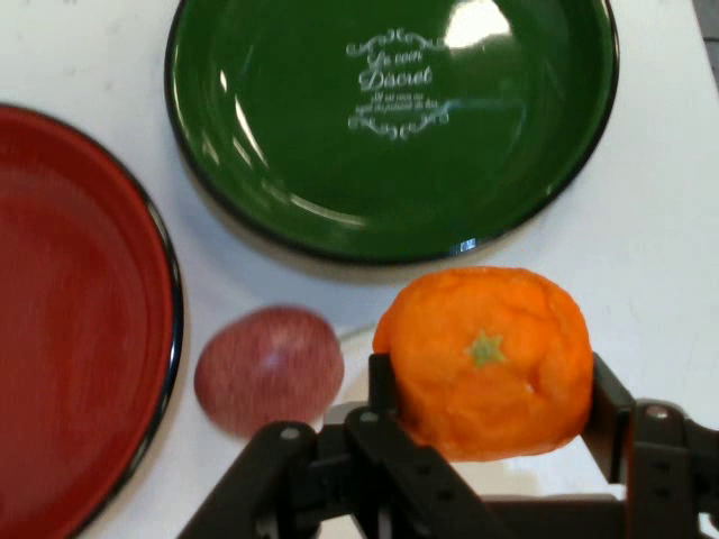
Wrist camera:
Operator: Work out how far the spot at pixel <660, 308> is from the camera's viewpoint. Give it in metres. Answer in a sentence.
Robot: The depth at the spot at pixel <660, 308> is 0.329 m.
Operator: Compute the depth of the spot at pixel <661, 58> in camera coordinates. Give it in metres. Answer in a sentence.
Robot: The spot at pixel <661, 58> has a depth from the camera of 0.363 m.
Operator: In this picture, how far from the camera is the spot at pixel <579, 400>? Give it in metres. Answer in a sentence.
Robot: Looking through the camera, the spot at pixel <579, 400> is about 0.154 m away.
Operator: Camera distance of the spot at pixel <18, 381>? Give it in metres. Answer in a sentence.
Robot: The range from the camera to the spot at pixel <18, 381> is 0.338 m.
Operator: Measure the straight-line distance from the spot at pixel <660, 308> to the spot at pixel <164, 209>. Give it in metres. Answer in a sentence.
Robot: The Euclidean distance from the spot at pixel <660, 308> to the spot at pixel <164, 209> measures 0.254 m.
